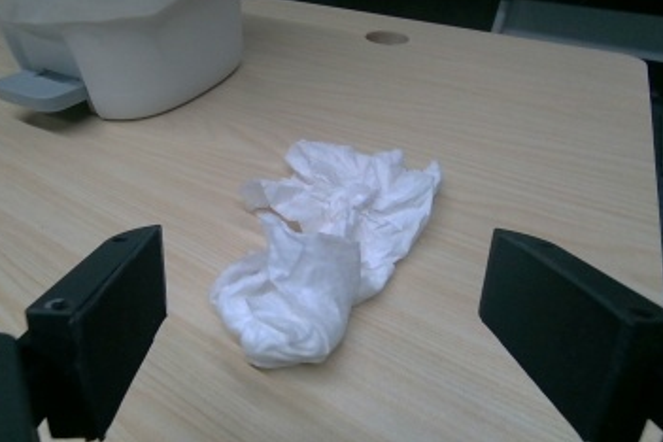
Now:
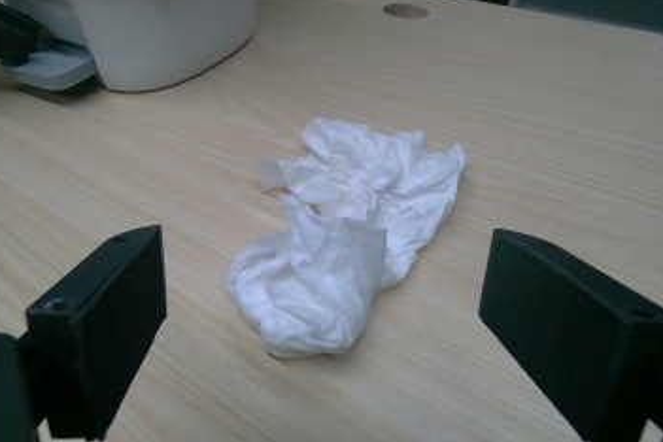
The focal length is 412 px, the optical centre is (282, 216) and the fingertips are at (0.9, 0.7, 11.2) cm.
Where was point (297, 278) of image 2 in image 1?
[276, 292]
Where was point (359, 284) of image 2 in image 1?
[336, 296]
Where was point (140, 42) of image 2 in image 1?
[130, 71]
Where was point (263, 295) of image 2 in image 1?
[244, 308]
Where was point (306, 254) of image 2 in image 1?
[284, 268]
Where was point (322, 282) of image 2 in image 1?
[299, 295]
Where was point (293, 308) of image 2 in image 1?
[272, 319]
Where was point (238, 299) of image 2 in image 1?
[221, 312]
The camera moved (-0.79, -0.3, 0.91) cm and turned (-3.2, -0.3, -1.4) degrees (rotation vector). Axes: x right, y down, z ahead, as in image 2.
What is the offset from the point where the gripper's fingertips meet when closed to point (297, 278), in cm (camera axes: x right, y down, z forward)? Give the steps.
Same point in image 1: (276, 292)
Lens distortion: small
With the camera's turn undone = (276, 292) rotated by (3.2, 0.3, 1.4) degrees = (277, 268)
Disparity in x = 277 - 297 = -20 px
Pixels from centre = 277 - 282 = -5 px
Depth = (focal length * move right - pixels from centre * move ahead) / disparity = (412 * (-0.79) - (-5) * 0.91) / (-20) = (-325.48 - (-4.55)) / (-20) = -320.93 / (-20) = 16.0 cm
Right of the camera = (x - centre x) * depth / focal length = (297 - 282) * 16.0 / 412 = 0.6 cm
Down from the camera = (y - centre y) * depth / focal length = (278 - 216) * 16.0 / 412 = 2.4 cm
Offset = (right, down, depth) - fingertips = (0.6, 2.4, 16.0) - (0.9, 0.7, 11.2) = (-0.3, 1.7, 4.8) cm
Between the fingers? no
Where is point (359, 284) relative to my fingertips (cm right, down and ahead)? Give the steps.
Same point in image 1: (336, 296)
Lens distortion: small
With the camera's turn undone = (336, 296) rotated by (3.2, 0.3, 1.4) degrees = (336, 274)
Disparity in x = 336 - 359 = -23 px
Pixels from centre = 336 - 282 = 54 px
Depth = (focal length * move right - pixels from centre * move ahead) / disparity = (412 * (-0.79) - 54 * 0.91) / (-23) = (-325.48 - 49.14) / (-23) = -374.62 / (-23) = 16.3 cm
Right of the camera = (x - centre x) * depth / focal length = (359 - 282) * 16.3 / 412 = 3.0 cm
Down from the camera = (y - centre y) * depth / focal length = (284 - 216) * 16.3 / 412 = 2.7 cm
Offset = (right, down, depth) - fingertips = (3.0, 2.7, 16.3) - (0.9, 0.7, 11.2) = (2.1, 2.0, 5.1) cm
Between the fingers? no
